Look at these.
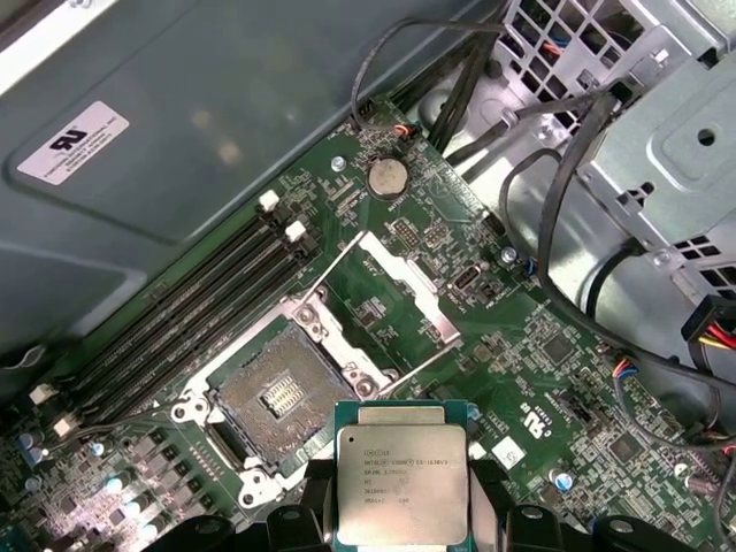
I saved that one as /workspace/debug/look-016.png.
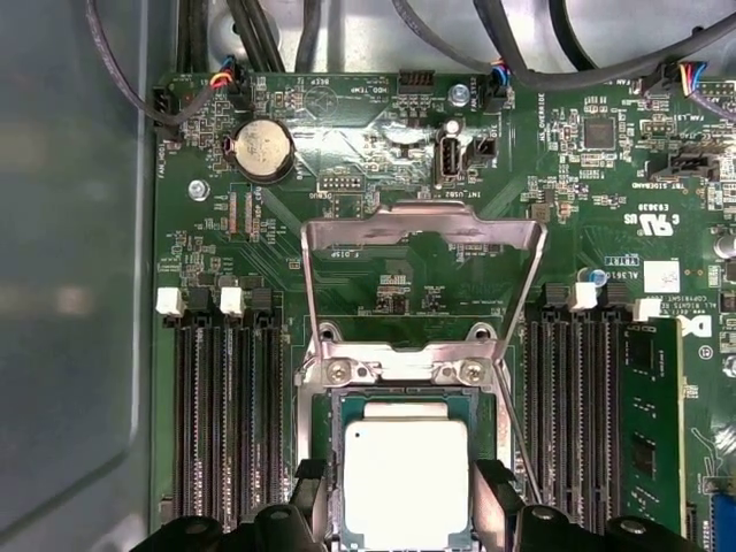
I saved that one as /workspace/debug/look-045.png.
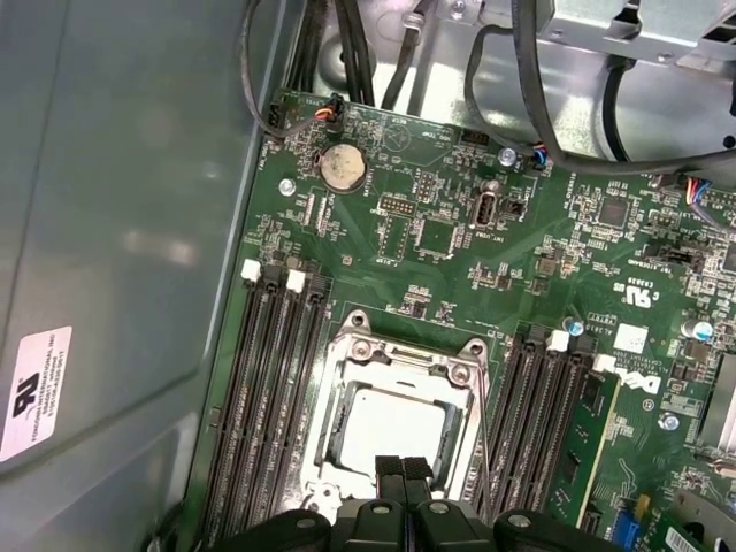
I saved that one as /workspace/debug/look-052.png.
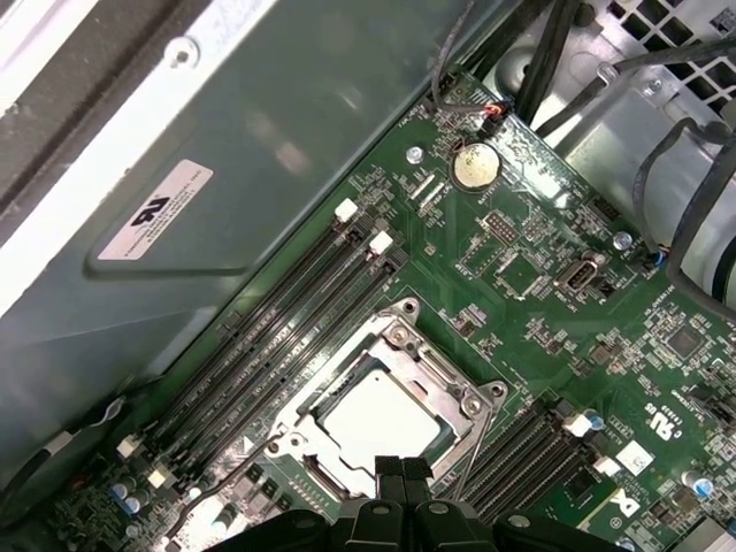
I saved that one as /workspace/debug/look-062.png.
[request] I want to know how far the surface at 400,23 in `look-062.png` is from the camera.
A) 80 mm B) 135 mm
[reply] B
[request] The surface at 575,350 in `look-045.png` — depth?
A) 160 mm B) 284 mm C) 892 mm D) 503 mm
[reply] A
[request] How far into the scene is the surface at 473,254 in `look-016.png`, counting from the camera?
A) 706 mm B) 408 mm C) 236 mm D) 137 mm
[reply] C
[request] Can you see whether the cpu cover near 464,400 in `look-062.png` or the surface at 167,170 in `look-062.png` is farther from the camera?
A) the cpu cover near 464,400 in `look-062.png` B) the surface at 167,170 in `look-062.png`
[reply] A
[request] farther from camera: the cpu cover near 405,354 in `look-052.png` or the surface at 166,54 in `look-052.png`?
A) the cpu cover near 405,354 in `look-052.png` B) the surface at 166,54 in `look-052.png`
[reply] A
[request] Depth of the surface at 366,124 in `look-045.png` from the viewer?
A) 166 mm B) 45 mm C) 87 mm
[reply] A
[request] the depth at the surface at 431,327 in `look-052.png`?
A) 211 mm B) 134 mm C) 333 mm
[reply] A
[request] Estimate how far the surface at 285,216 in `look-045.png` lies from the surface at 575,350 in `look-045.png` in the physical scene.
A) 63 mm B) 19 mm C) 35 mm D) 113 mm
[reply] D
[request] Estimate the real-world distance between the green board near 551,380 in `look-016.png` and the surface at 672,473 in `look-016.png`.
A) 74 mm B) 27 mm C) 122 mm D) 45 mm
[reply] A
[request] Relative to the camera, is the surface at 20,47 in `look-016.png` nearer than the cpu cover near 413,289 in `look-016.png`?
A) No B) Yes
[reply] B
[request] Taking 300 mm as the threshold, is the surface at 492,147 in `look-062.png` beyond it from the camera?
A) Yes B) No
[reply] B
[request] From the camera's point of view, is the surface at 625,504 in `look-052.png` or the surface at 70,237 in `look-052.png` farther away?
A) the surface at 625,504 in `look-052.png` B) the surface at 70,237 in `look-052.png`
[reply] A
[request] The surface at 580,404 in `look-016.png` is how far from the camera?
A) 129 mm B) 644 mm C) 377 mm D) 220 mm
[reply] D
